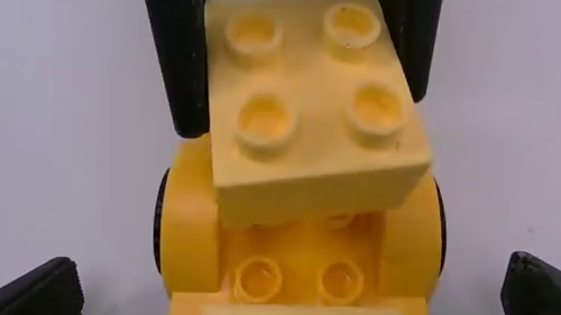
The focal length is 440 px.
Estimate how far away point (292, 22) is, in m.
0.077
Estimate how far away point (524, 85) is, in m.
0.148
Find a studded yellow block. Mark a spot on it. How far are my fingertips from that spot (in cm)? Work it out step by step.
Where the fingertips would meet: at (290, 279), depth: about 9.5 cm
Studded yellow block: at (316, 132), depth: about 6.7 cm
Ahead = object depth - fingertip depth = 6.7 - 9.5 = -2.8 cm
Right of the fingertips: about 0.4 cm
Down from the fingertips: about -3.3 cm
Straight-line distance = sqrt(ahead^2 + right^2 + down^2) = sqrt((-2.8)^2 + 0.4^2 + (-3.3)^2) = 4.3 cm
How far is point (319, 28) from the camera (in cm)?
7.7
